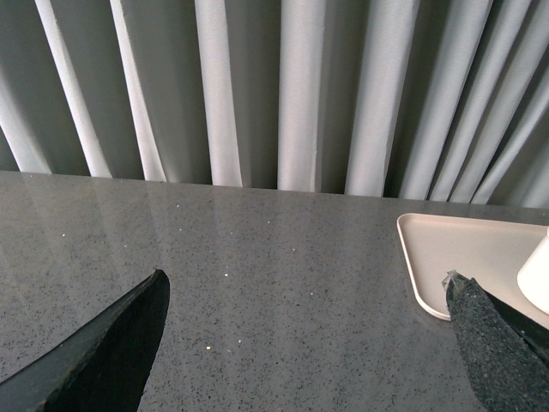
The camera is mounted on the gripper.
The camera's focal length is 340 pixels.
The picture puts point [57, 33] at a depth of 20.8 inches.
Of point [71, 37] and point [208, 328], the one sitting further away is point [71, 37].
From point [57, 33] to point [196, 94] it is 8.9 inches.
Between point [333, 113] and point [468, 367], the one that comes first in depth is point [468, 367].
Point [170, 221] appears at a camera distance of 22.1 inches.
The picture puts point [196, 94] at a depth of 24.4 inches.
